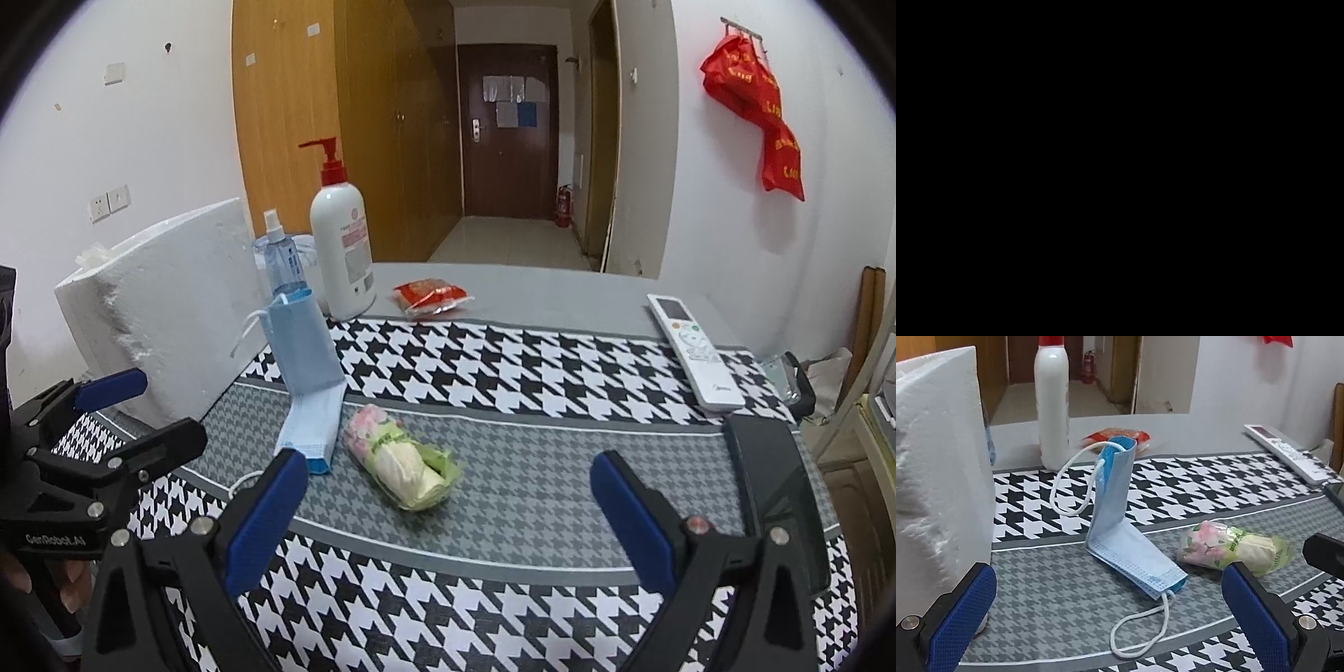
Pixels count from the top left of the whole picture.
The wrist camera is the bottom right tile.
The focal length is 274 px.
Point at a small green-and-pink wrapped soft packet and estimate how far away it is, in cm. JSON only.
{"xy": [1234, 551], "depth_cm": 18.9}
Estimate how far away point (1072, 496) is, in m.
0.289
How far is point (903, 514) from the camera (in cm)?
8.9
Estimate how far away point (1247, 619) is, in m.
0.081
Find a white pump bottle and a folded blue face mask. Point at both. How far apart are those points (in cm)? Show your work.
White pump bottle: at (1053, 397), depth ≈ 27.5 cm
Folded blue face mask: at (1124, 530), depth ≈ 23.7 cm
Difference across the image ≈ 15.1 cm
Depth difference = 27.5 − 23.7 = 3.8 cm
Total distance = √(difference across the image² + depth difference²) = √(15.1² + 3.8²) = 15.6 cm
